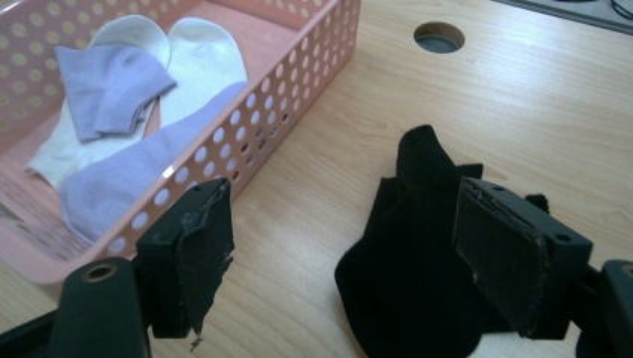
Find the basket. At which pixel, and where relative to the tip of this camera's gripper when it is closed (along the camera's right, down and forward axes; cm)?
[299,96], offset (-2.2, -7.0, 13.8)

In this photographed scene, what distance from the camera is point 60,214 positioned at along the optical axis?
0.777 feet

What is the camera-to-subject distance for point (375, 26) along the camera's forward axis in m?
0.334

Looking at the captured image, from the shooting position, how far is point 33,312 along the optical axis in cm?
20.5

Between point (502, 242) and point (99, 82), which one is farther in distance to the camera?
point (99, 82)

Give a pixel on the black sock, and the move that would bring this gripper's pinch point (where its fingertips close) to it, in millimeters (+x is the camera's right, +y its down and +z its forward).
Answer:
(417,252), offset (47, 34, 66)

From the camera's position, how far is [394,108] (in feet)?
0.910

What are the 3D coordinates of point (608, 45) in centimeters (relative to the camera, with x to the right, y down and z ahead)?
(27.5, -12.5, 30.4)

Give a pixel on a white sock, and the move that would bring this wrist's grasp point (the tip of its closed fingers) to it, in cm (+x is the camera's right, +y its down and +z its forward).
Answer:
[202, 63], offset (-11.7, -11.6, 19.5)

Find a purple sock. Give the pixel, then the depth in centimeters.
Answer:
(112, 85), 27.8 centimeters

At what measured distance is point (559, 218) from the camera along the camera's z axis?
0.727ft

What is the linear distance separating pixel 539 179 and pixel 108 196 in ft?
1.031

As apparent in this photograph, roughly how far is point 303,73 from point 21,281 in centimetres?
23.8

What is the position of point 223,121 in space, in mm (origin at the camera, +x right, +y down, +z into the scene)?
(-49, -30, 172)

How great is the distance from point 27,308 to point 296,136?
21.4 centimetres

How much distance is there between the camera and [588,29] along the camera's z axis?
0.316 meters

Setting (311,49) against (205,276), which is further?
(311,49)

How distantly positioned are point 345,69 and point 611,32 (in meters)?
0.261

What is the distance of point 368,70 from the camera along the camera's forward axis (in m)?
0.302

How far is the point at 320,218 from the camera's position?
22.9 cm

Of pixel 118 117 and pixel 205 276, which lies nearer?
pixel 205 276
